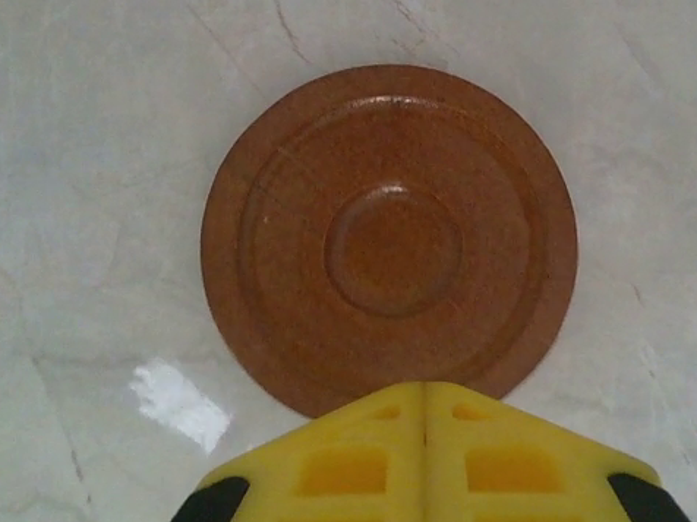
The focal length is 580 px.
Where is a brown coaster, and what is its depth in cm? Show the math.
Position in the image: (388, 237)
Opposite edges: (202, 255), (572, 217)
Size in pixels = √((572 - 202)² + (255 - 217)²) = 372 px
Physical size ≈ 10.7 cm
Distance = focal length × physical size / size in pixels = 580 × 10.7 / 372 = 16.7 cm
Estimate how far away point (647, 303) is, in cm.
18.5
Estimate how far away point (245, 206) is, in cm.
16.2
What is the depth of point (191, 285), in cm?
17.2
